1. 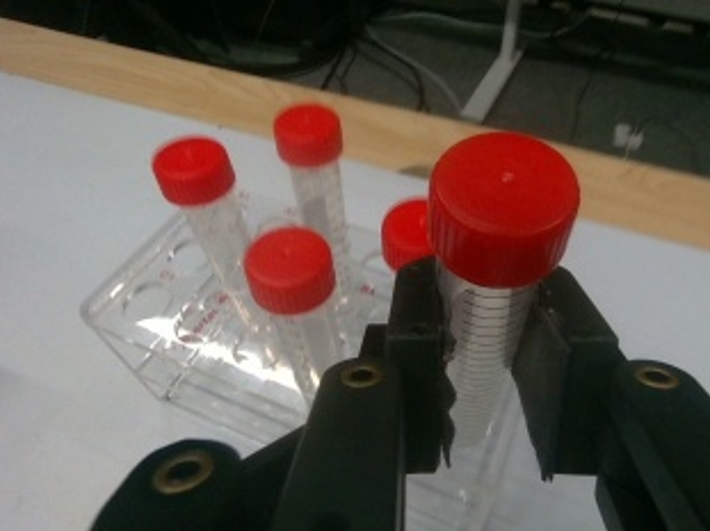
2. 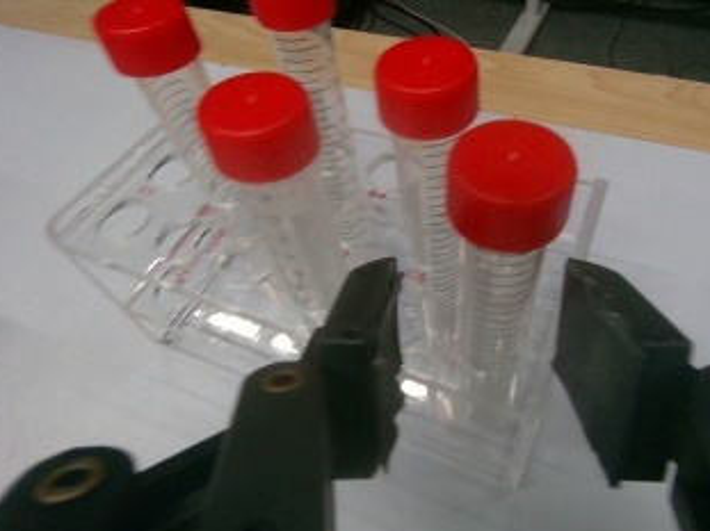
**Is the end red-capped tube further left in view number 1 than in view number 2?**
yes

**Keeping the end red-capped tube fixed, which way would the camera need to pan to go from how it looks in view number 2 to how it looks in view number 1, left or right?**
right

